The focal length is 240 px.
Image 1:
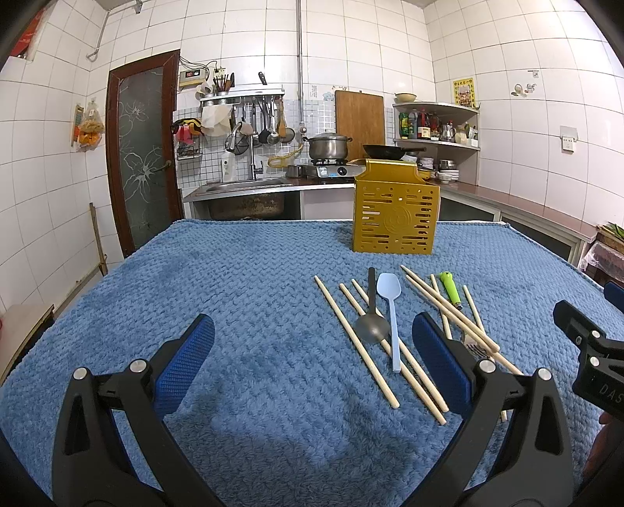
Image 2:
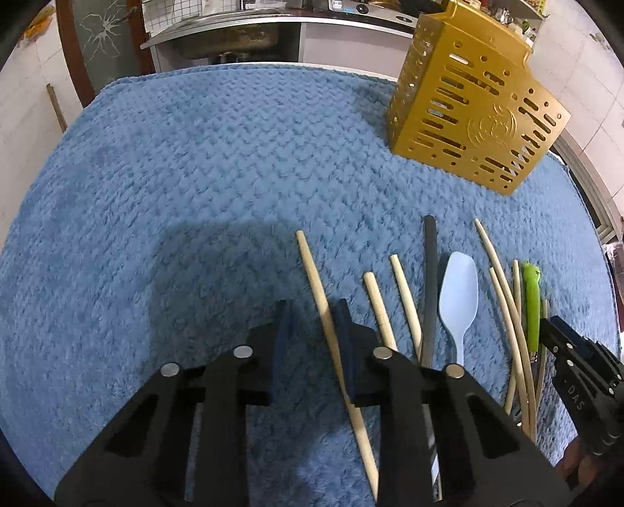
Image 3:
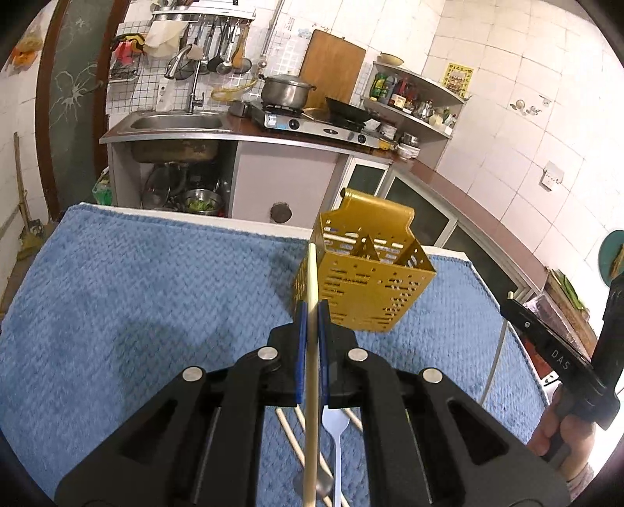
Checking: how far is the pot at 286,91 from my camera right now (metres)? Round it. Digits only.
0.99
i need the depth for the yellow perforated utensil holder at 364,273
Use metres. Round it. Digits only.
0.26
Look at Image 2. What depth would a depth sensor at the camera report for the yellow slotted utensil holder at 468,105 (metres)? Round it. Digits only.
0.13
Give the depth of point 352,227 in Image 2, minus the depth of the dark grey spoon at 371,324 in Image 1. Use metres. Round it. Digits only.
-0.08
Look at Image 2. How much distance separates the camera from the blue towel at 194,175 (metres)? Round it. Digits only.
0.16
